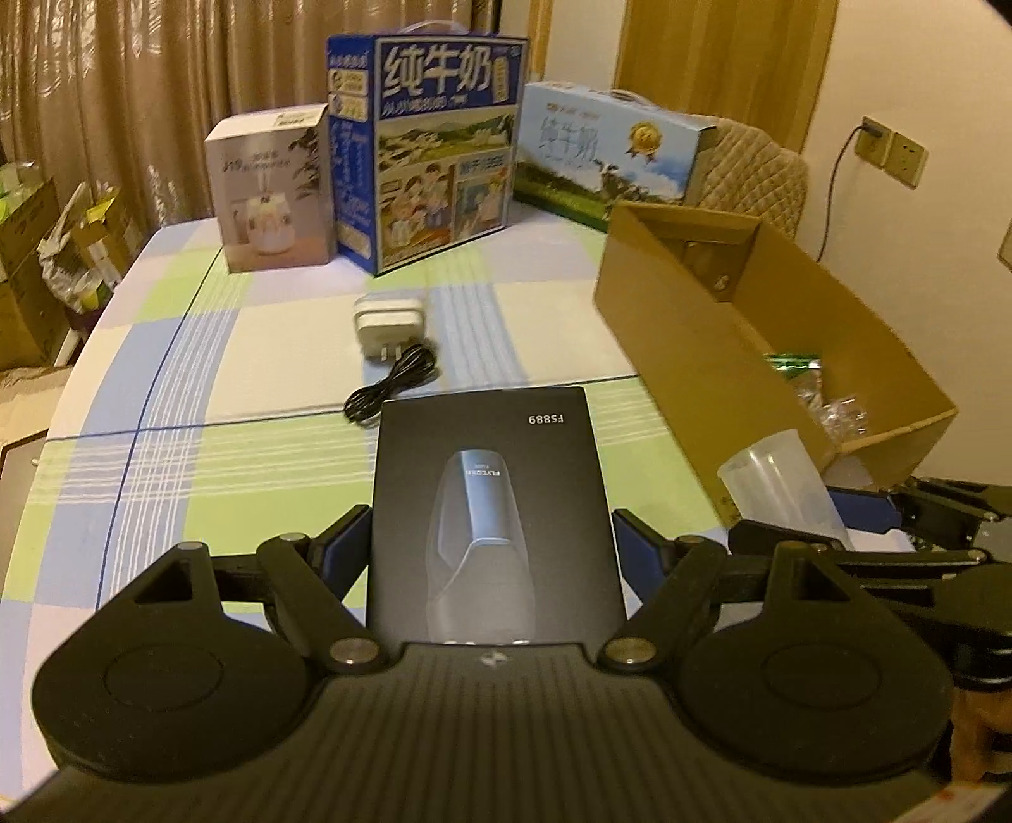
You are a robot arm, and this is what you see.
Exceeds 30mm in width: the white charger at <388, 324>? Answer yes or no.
Yes
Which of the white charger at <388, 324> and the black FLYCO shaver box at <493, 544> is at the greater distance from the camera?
The white charger
